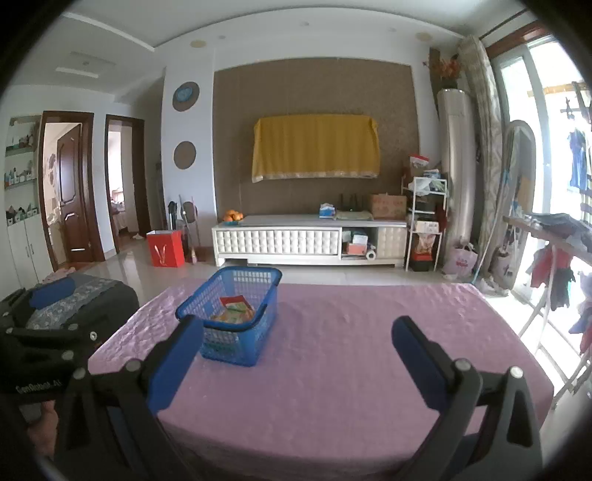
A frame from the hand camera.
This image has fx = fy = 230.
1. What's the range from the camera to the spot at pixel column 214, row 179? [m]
roughly 2.13 m
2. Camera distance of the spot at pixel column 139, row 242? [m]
roughly 2.92 m
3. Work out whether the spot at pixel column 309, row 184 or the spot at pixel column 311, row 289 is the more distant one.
the spot at pixel column 309, row 184
